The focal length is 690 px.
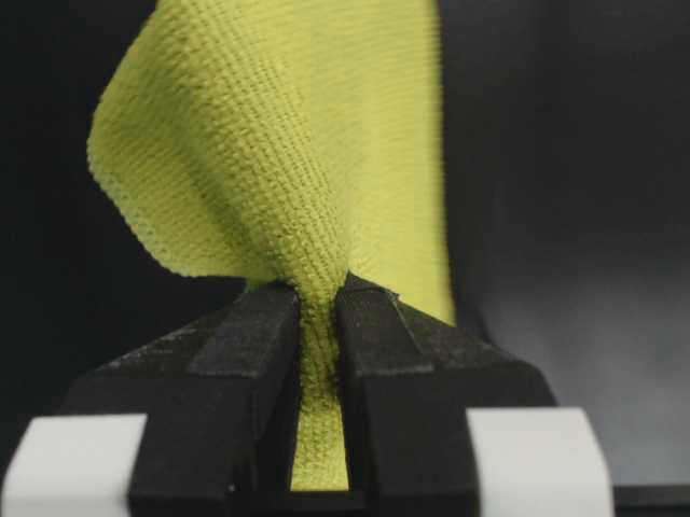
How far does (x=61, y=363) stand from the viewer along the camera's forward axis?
30.1 centimetres

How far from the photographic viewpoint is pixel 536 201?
271 mm

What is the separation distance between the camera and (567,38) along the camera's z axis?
0.26 m

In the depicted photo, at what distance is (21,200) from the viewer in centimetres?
28.8

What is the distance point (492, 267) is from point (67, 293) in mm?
180

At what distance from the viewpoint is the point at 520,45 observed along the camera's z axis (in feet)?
0.85

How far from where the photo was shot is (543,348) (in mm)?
286

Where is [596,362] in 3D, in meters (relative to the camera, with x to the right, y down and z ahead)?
(0.110, 0.045, 0.286)

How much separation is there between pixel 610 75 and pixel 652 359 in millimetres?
117

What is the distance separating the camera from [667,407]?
289mm

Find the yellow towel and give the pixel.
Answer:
(280, 139)

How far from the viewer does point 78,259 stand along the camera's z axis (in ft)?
0.95

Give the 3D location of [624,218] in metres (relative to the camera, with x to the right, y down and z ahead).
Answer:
(0.115, -0.014, 0.270)

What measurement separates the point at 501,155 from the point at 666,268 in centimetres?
8.1

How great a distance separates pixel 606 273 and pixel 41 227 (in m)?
0.23
